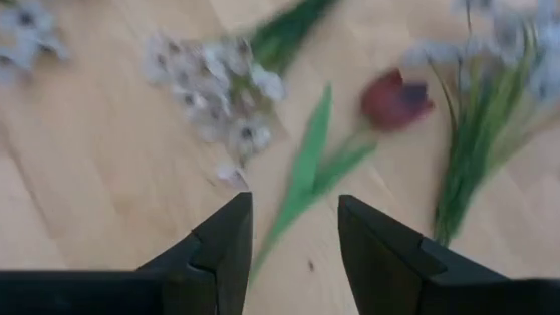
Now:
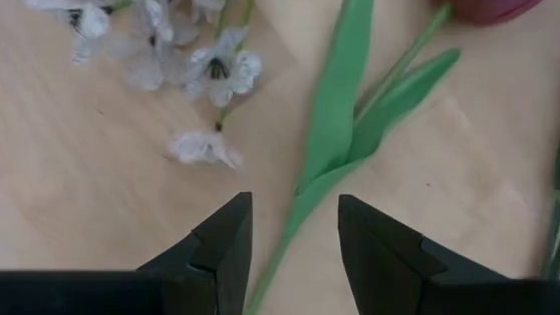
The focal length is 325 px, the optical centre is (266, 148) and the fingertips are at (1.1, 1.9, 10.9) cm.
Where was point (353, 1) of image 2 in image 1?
[320, 111]
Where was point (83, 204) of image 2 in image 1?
[152, 203]
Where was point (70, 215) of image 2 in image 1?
[143, 209]
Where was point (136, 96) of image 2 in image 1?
[199, 144]
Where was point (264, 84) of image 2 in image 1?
[270, 147]
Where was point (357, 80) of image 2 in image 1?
[319, 150]
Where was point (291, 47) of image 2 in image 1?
[287, 130]
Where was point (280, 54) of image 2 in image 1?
[281, 132]
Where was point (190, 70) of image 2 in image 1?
[231, 133]
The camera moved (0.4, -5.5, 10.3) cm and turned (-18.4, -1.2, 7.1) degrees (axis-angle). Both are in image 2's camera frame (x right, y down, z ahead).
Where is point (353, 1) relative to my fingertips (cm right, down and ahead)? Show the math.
Match in image 1: (320, 111)
Lens distortion: small
With the camera's turn undone = (320, 111) rotated by (18.4, 1.2, -7.1) degrees = (320, -11)
Shift in x = 320 - 353 = -33 px
Pixels from centre = 320 - 266 = 54 px
Depth = (focal length * move right - pixels from centre * move ahead) / shift = (325 * 0.4 - 54 * 10.3) / (-33) = (130 - 556.2) / (-33) = -426.2 / (-33) = 12.9 cm
Right of the camera = (x - centre x) * depth / focal length = (353 - 266) * 12.9 / 325 = 3.5 cm
Down from the camera = (y - centre y) * depth / focal length = (1 - 148) * 12.9 / 325 = -5.8 cm
Offset = (right, down, depth) - fingertips = (3.5, -5.8, 12.9) - (1.1, 1.9, 10.9) = (2.4, -7.7, 2.0) cm
Between the fingers? no
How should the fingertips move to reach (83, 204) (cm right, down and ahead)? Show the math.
Match in image 1: (152, 203)
Lens distortion: small
With the camera's turn undone = (152, 203) rotated by (18.4, 1.2, -7.1) degrees = (162, 111)
Shift in y = 111 - 204 = -93 px
Pixels from centre = 111 - 148 = -37 px
Depth = (focal length * move down - pixels from centre * move ahead) / shift = (325 * (-5.5) - (-37) * 10.3) / (-93) = (-1787.5 - (-381.1)) / (-93) = -1406.4 / (-93) = 15.1 cm
Right of the camera ~ -8.6 cm
Down from the camera ~ 2.7 cm
Offset = (right, down, depth) - fingertips = (-8.6, 2.7, 15.1) - (1.1, 1.9, 10.9) = (-9.7, 0.8, 4.2) cm
Between the fingers? no
